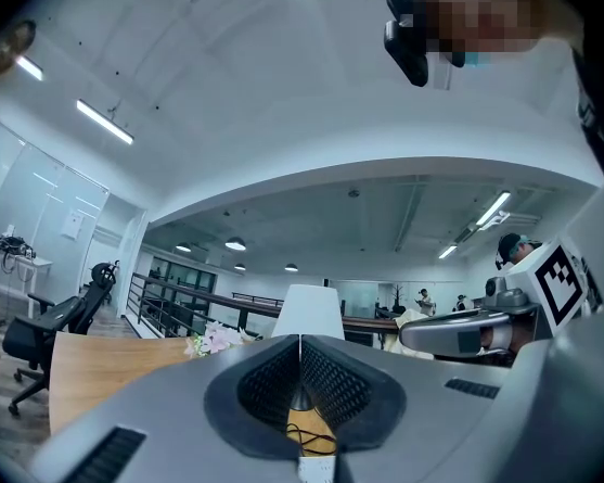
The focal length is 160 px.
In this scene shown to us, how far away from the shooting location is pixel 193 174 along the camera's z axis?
2.53 meters

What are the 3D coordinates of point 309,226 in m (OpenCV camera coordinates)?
(0.207, -0.422, 4.507)

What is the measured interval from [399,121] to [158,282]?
3.51 m

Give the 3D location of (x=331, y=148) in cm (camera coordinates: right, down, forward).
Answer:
(26.4, -85.9, 139.2)

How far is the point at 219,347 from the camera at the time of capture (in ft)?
1.27

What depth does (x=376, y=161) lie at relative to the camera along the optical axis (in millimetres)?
1155

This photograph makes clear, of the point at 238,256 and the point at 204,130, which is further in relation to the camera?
the point at 238,256

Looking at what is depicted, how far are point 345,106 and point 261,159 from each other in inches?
44.45

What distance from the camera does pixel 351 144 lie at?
1.32 metres

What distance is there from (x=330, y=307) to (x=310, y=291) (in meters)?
0.07

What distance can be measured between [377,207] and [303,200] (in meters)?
1.68

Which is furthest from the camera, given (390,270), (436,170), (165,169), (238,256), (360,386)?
(238,256)

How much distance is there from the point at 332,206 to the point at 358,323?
3.11 m

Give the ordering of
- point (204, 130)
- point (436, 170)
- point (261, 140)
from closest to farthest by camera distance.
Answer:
point (436, 170)
point (261, 140)
point (204, 130)

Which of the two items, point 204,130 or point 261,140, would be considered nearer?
point 261,140

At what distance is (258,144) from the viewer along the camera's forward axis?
6.287 feet

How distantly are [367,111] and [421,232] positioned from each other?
4.00 meters

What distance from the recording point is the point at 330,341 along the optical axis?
0.09 m

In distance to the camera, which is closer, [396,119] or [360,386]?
[360,386]

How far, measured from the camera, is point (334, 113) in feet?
5.21

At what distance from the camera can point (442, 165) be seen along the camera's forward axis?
3.264ft

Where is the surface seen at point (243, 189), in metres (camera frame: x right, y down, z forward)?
(-0.642, -0.579, 1.721)

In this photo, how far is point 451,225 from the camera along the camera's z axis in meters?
3.46
